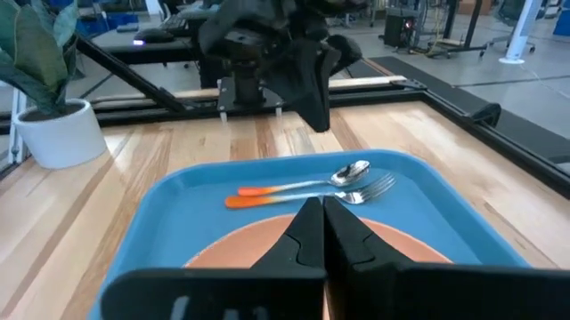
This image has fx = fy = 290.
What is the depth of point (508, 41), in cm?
421.4
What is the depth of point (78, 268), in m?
0.27
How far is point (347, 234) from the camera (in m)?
0.07
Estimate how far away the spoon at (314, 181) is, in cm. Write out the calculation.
True size ≈ 15.1 cm
Opposite edges: (251, 196), (367, 169)
Size in pixels = √((367 − 251)² + (196 − 169)²) = 119 px
Depth = focal length × true size / size in pixels = 290 × 15.1 / 119 = 36.8 cm
